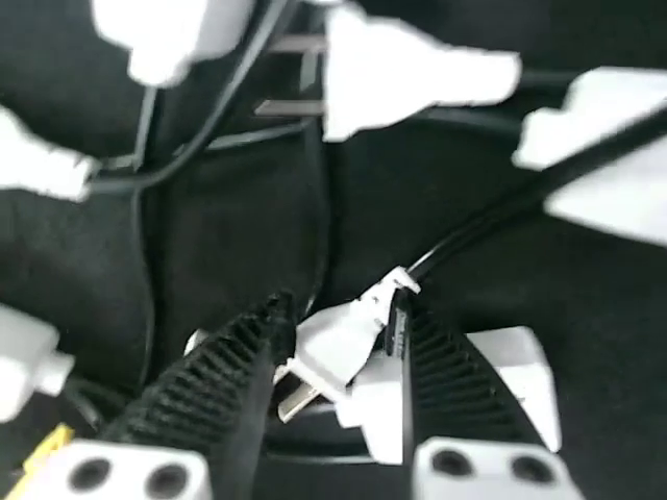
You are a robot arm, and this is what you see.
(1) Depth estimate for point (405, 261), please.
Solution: 4.9in
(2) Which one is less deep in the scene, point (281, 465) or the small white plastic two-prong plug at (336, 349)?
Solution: the small white plastic two-prong plug at (336, 349)
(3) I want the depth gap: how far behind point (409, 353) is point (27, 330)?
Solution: 1.4in
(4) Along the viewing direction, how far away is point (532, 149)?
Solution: 4.0in
